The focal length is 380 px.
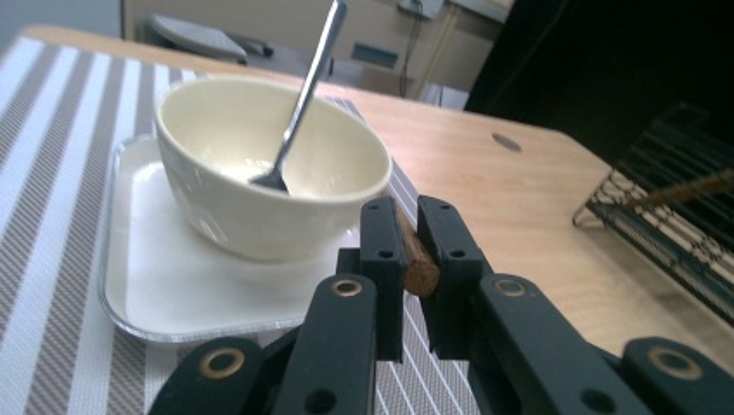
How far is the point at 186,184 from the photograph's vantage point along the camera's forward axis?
16.1 cm

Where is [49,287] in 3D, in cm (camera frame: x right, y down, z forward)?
(-13.4, 3.4, 15.7)

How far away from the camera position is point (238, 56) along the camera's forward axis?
6.028 ft

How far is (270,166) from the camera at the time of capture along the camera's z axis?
24.8 cm

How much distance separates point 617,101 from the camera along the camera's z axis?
1.335 m

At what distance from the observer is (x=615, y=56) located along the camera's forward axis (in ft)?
4.428

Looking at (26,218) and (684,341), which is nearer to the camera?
(26,218)

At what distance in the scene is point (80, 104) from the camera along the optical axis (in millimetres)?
263

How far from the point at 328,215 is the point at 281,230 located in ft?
0.074

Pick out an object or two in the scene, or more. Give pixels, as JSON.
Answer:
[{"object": "stick", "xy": [418, 260]}]

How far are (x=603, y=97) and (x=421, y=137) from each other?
1.278 meters

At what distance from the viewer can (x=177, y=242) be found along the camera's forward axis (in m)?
0.195

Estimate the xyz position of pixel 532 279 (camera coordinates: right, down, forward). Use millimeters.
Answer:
(130, 57, 295)

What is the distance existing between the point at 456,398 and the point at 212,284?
0.438ft

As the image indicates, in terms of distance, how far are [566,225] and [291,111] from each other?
0.315 meters

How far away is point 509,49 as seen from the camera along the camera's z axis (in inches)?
57.42

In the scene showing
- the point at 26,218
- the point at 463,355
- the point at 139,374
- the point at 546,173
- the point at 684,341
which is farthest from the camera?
the point at 546,173

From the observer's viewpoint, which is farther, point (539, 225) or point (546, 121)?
point (546, 121)
